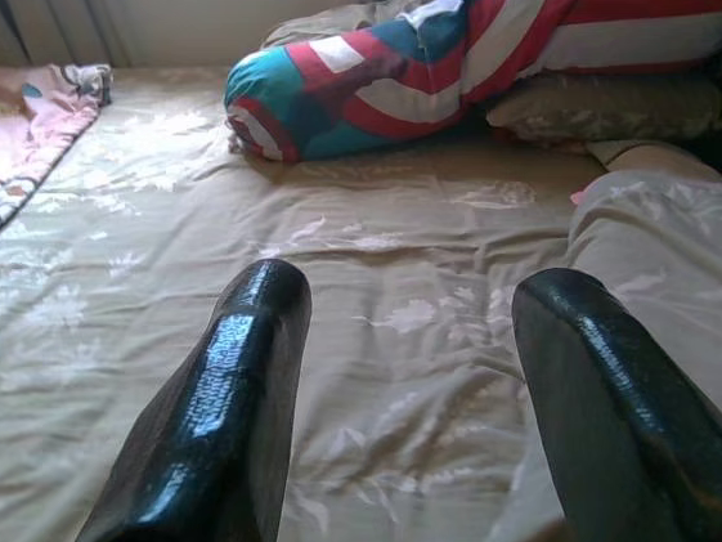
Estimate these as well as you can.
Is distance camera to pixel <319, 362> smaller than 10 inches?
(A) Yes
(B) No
(B)
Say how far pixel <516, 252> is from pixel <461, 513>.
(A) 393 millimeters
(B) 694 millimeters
(A)
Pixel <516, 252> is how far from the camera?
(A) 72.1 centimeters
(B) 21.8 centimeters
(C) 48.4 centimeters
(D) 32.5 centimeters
(A)
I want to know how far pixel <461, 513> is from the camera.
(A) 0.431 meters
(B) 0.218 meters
(A)
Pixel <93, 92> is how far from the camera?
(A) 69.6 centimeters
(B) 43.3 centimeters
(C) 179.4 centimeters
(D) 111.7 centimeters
(D)
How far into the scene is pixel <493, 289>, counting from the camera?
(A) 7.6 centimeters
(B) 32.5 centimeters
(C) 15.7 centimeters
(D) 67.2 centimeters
(D)
